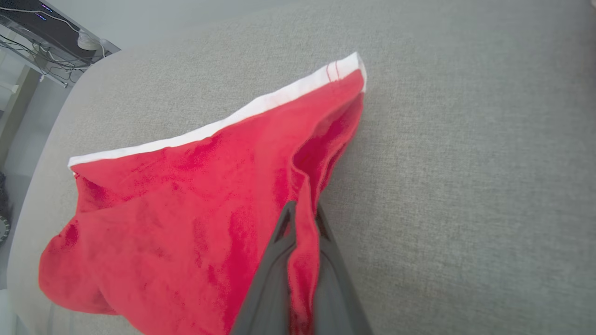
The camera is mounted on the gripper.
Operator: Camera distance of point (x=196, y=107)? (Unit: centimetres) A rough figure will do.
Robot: Point (x=196, y=107) is at a depth of 25 centimetres.
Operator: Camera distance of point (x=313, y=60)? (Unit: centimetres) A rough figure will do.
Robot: Point (x=313, y=60) is at a depth of 20 centimetres.
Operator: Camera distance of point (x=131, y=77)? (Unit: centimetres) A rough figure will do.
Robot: Point (x=131, y=77) is at a depth of 33 centimetres.
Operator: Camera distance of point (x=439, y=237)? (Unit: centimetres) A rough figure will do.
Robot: Point (x=439, y=237) is at a depth of 12 centimetres.
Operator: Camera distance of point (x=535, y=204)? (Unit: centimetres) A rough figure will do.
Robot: Point (x=535, y=204) is at a depth of 11 centimetres.
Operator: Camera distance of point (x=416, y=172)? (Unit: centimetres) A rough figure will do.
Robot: Point (x=416, y=172) is at a depth of 14 centimetres.
